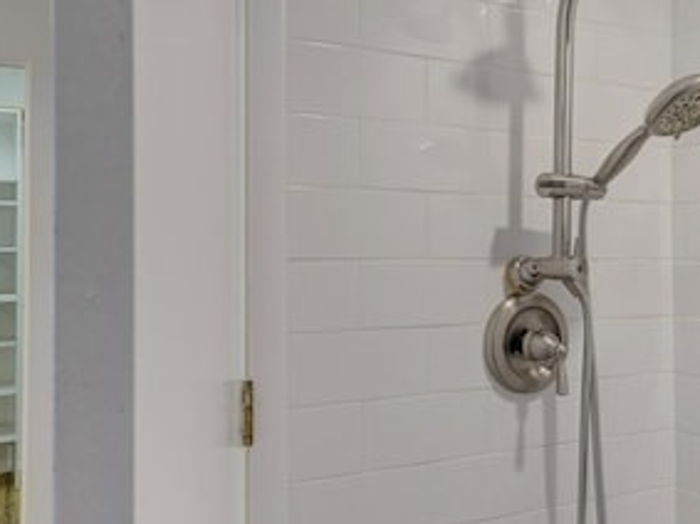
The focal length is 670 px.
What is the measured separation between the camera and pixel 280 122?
3.32ft

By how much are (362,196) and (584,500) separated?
69 cm

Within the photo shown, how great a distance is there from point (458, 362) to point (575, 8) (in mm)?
662

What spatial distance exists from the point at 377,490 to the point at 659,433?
0.68 m

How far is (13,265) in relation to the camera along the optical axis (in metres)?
3.72

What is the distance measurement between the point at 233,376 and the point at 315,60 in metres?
0.50

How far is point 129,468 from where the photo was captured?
1.16 ft

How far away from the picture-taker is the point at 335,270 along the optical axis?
108 centimetres

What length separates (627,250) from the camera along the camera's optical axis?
1414 millimetres

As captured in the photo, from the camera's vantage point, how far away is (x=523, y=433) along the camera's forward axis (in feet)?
4.18

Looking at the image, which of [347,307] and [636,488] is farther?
[636,488]

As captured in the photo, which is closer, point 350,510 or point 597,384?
point 350,510

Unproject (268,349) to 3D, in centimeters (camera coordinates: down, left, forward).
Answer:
(13, 13, 102)

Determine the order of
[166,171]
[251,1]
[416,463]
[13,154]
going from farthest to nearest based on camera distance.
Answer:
[13,154] → [416,463] → [251,1] → [166,171]

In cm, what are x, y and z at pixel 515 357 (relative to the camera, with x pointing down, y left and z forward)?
(16, -29, 124)

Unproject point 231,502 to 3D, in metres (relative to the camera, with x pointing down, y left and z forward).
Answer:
(0.33, 0.17, 0.95)

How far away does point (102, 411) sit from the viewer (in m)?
0.34

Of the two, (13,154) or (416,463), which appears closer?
(416,463)

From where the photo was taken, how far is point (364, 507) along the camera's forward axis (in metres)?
1.13

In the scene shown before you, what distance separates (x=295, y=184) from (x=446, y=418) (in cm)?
49

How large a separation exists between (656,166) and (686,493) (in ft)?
2.22

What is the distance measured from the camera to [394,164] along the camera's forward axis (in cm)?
112

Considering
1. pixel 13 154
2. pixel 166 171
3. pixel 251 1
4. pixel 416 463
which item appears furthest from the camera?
pixel 13 154
